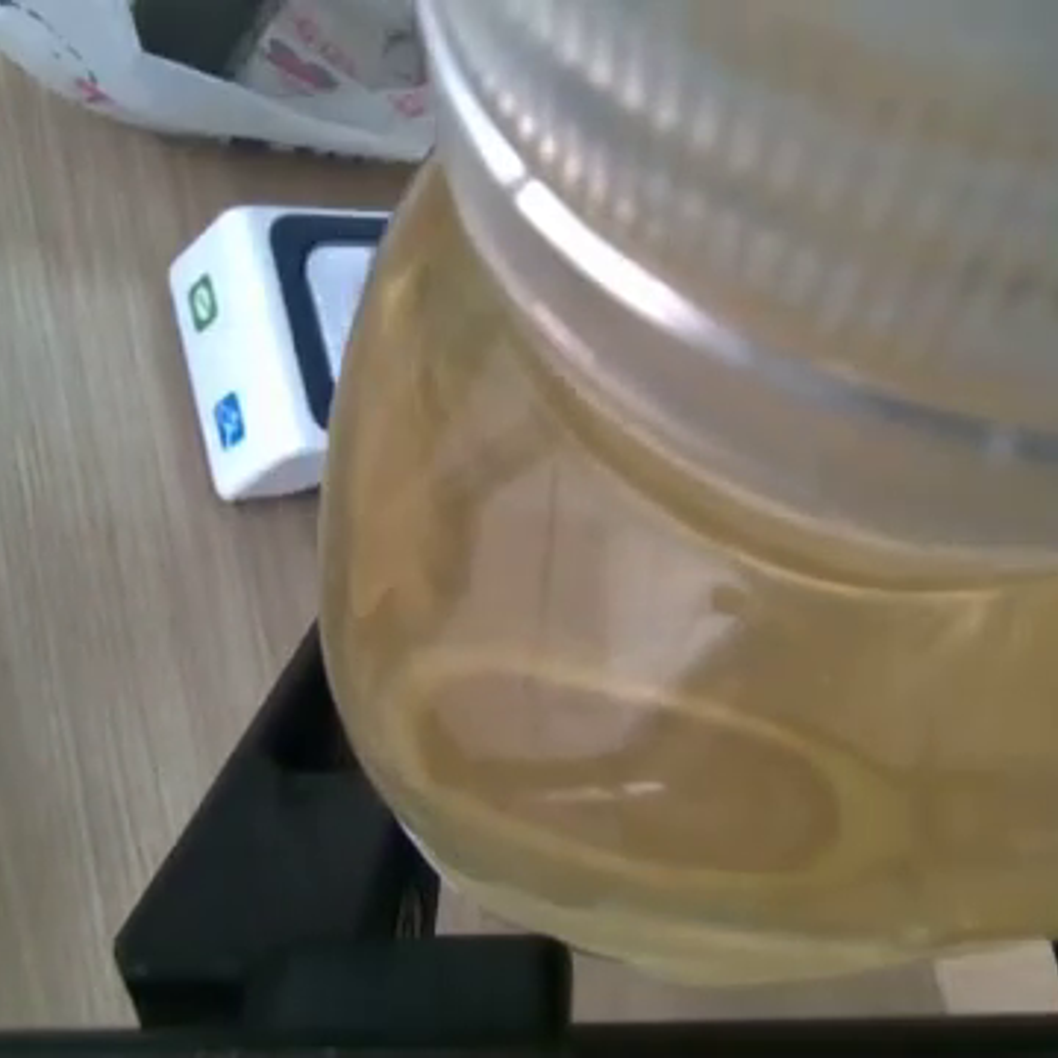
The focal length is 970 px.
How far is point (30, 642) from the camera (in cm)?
29.1
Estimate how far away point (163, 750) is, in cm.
31.0
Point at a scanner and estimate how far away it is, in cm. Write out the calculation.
Pixel: (286, 351)
Endpoints: (214, 489), (289, 208)
Size in pixels = sqrt((289 - 214)^2 + (489 - 208)^2) = 291 px
Real size ≈ 10.0 cm
Depth = focal length * real size / size in pixels = 970 * 10.0 / 291 = 33.3 cm
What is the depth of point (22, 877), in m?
0.276
